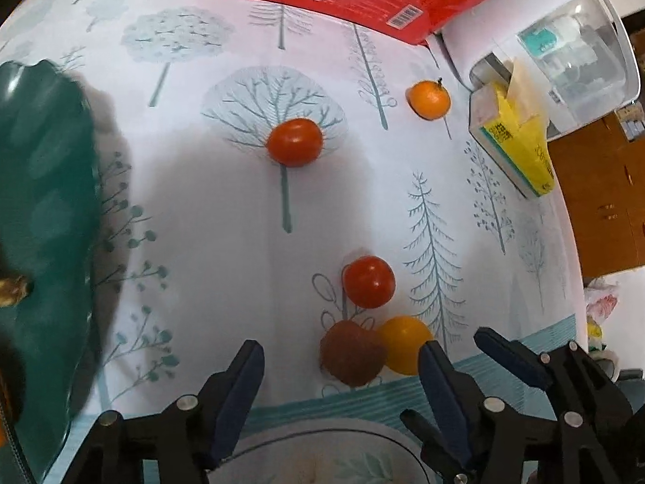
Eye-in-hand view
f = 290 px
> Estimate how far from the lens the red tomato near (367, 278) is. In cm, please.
14.5 centimetres
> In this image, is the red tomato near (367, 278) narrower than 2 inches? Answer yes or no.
Yes
